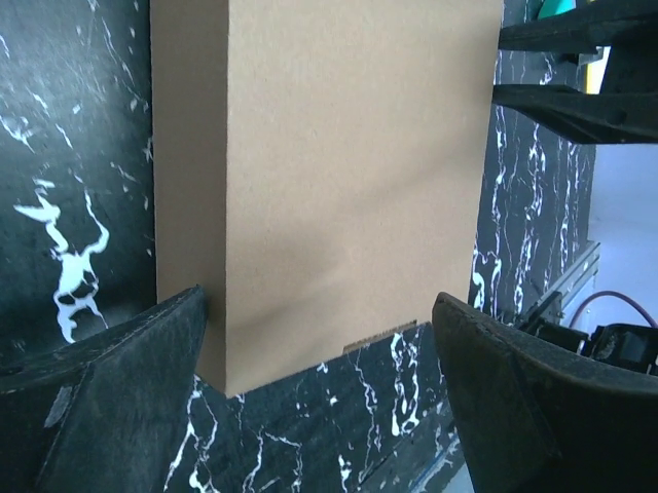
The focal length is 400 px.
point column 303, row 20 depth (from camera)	5.6 in.
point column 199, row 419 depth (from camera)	8.4 in.
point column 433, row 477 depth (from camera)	16.5 in.
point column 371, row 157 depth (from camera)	7.1 in.
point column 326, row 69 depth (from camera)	6.1 in.
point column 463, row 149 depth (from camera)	9.0 in.
